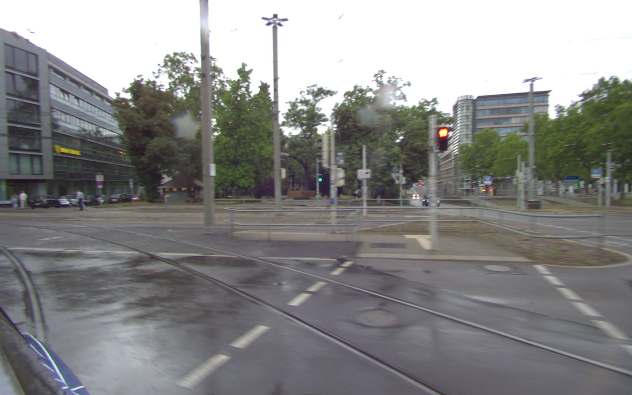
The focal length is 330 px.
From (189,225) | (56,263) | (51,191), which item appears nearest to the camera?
(56,263)

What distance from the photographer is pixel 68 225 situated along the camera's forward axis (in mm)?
18229

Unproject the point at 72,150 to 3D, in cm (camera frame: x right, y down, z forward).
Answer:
(-3484, -648, 4798)

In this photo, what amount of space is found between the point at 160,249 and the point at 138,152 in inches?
1223

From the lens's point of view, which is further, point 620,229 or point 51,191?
point 51,191

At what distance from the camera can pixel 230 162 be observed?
32.9 metres

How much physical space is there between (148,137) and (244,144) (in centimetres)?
1248

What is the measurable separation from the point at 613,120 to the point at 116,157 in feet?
254

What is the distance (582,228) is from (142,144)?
3515 centimetres

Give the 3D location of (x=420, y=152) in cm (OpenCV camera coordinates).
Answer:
(1247, -484, 3732)

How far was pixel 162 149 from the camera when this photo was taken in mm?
32216

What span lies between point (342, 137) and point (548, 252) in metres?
31.4

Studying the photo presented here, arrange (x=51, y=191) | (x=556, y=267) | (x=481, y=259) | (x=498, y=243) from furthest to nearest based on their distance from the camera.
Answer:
(x=51, y=191)
(x=498, y=243)
(x=481, y=259)
(x=556, y=267)

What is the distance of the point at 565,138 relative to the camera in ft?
135

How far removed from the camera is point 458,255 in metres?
7.44

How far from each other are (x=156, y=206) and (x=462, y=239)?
1311 inches

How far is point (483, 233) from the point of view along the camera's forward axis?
12285 millimetres

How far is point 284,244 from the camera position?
9.79 meters

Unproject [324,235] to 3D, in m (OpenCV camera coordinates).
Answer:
(0.48, 1.38, 11.88)

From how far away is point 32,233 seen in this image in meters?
13.8

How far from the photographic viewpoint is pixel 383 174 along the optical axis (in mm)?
32437

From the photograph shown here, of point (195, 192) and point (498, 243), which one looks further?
point (195, 192)

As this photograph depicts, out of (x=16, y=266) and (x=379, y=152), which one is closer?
(x=16, y=266)
